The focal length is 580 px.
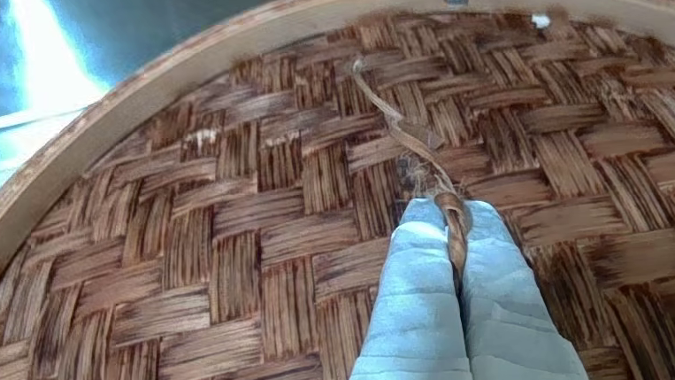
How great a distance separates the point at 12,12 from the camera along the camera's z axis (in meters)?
0.35

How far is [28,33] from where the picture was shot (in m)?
0.35

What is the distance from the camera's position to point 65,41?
34.8cm

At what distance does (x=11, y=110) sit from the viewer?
331mm

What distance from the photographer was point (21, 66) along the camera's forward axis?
1.121ft

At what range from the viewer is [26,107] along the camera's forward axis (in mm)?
332
